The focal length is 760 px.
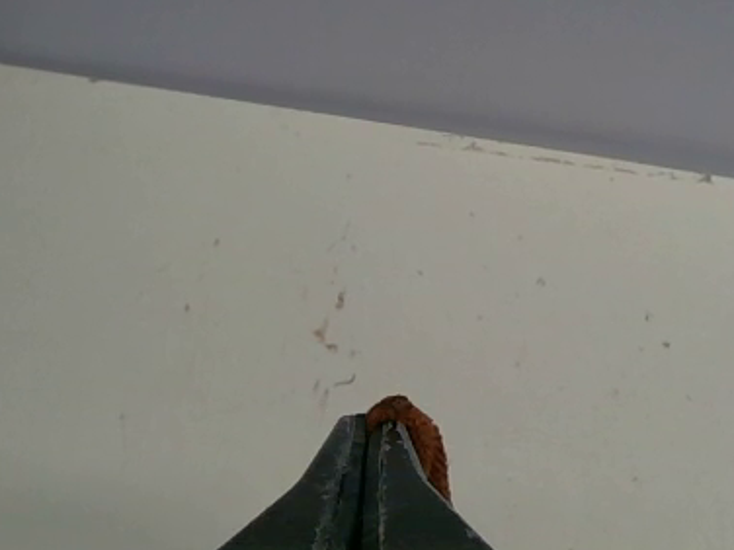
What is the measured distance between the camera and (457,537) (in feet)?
0.284

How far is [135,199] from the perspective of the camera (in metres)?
0.585

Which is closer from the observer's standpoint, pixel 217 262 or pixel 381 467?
pixel 381 467

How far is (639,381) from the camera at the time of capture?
1.812ft

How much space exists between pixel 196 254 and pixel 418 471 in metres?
0.471

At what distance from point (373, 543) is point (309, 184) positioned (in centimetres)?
54.8

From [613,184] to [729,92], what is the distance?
0.127 meters

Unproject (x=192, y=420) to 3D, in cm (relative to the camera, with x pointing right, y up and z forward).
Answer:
(-10.9, -9.1, 48.0)

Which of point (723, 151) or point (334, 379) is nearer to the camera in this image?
point (334, 379)

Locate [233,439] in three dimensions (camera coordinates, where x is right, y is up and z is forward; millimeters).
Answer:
(-83, -103, 477)

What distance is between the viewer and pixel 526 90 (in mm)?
664

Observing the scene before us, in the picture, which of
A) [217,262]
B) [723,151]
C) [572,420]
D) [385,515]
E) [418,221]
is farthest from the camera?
[723,151]

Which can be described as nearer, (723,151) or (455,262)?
(455,262)

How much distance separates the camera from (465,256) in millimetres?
601

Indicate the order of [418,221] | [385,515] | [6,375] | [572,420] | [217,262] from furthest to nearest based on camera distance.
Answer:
[418,221], [217,262], [572,420], [6,375], [385,515]

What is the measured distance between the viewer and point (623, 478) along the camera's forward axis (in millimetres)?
500

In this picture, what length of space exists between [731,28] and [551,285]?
260mm

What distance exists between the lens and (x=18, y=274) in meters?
0.528

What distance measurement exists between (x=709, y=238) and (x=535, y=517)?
33.0 centimetres

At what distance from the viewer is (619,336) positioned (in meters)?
0.575

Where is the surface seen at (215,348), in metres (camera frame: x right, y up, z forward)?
(-0.100, -0.049, 0.515)

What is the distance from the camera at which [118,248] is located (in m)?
0.553

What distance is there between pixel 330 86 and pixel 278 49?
55mm
